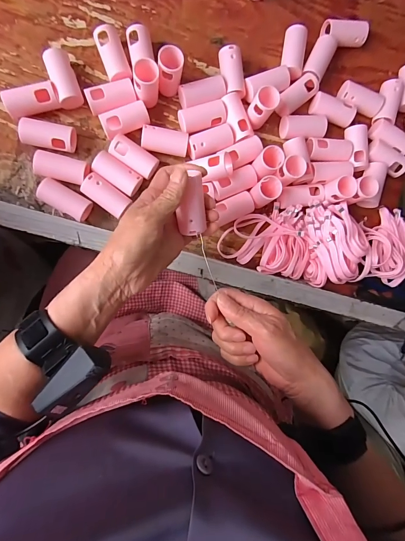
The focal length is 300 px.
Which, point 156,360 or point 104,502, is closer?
point 104,502

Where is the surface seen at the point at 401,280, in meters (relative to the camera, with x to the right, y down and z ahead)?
(0.300, 0.015, 0.454)

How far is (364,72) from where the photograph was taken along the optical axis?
0.468m

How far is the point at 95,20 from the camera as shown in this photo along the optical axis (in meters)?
0.410

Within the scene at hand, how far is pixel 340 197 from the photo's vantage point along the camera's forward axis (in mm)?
409

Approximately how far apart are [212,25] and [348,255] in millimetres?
385

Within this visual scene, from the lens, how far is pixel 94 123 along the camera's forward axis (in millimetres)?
413

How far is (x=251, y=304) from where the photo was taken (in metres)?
0.320

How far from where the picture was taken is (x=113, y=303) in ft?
0.938

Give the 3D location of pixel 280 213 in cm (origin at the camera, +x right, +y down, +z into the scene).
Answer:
(11.3, -8.3, 43.7)

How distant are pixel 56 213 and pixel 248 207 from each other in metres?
0.262

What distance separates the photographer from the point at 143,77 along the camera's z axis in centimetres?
36.7

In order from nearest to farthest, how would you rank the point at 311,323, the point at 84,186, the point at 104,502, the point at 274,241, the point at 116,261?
the point at 104,502 → the point at 116,261 → the point at 84,186 → the point at 274,241 → the point at 311,323

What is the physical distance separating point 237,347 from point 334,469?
158 mm

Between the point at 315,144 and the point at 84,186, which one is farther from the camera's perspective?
the point at 315,144

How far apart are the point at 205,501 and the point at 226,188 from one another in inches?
13.62

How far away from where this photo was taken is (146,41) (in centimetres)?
39.4

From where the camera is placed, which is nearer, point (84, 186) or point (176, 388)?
point (176, 388)

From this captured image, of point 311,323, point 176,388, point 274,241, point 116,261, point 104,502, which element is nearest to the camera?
point 104,502

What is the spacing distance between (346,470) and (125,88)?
509 millimetres

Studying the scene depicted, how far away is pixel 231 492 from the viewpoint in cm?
17.0

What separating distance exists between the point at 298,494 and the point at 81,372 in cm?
18.0

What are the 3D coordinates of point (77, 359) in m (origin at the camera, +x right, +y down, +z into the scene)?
(-0.105, 0.075, 0.253)
